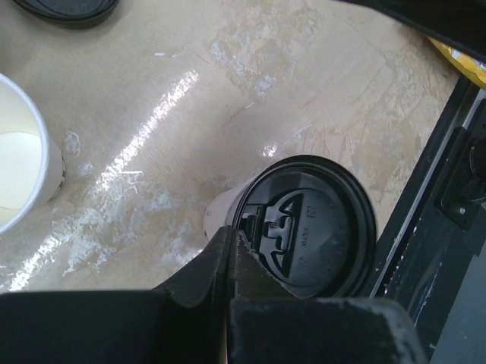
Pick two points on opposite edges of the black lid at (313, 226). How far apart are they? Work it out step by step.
Physical size ≈ 8.4 cm
Endpoints: (261, 174), (364, 277)
Size in the image = √((364 - 261)² + (277 - 174)²) = 146 px
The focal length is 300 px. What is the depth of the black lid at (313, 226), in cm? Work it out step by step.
Distance from the camera = focal length · physical size / size in the image = 300 · 8.4 / 146 = 17.3 cm
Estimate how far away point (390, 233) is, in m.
0.373
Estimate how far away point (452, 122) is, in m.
0.426
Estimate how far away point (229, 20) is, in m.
0.303
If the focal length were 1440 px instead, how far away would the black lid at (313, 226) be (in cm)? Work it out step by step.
Distance from the camera = focal length · physical size / size in the image = 1440 · 8.4 / 146 = 82.8 cm
